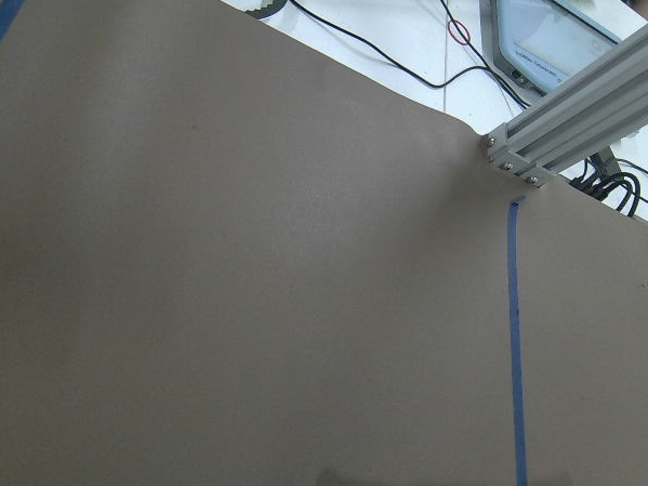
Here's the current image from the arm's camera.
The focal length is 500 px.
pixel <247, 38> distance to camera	37.3 centimeters
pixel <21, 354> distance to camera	23.3 centimeters
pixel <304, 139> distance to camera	36.5 centimeters
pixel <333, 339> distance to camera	31.5 centimeters
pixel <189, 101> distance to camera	32.9 centimeters
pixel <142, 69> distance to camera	32.1 centimeters
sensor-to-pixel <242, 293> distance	29.7 centimeters
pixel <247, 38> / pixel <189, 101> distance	7.9 centimeters
